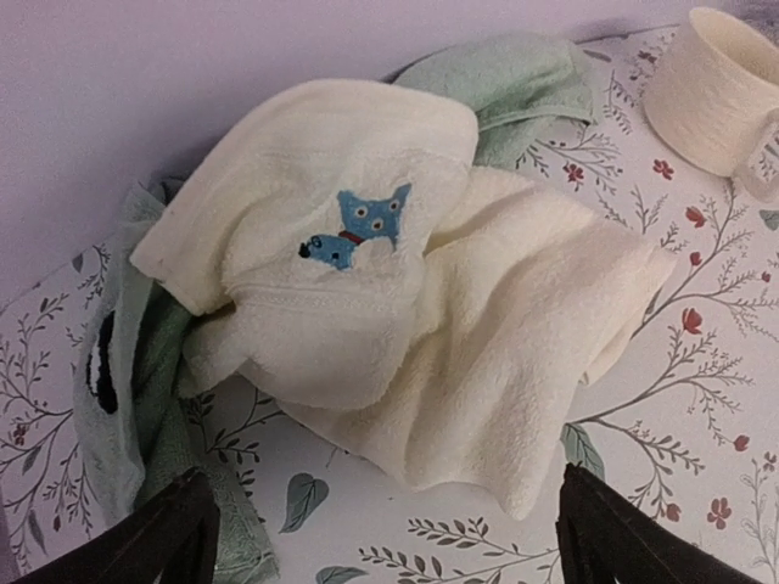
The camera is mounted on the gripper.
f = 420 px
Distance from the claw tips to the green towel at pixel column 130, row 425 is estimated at 11.2 centimetres.
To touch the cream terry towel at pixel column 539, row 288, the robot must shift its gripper 6.6 centimetres right, 1.2 centimetres up and 9.2 centimetres forward.
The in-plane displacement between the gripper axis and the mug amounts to 19.6 centimetres right and 11.7 centimetres up.
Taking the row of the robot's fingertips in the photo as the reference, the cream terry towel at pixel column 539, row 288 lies above it.
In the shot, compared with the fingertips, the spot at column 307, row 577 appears lower.
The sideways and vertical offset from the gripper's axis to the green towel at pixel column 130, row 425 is 10.2 centimetres left and 2.3 centimetres down.
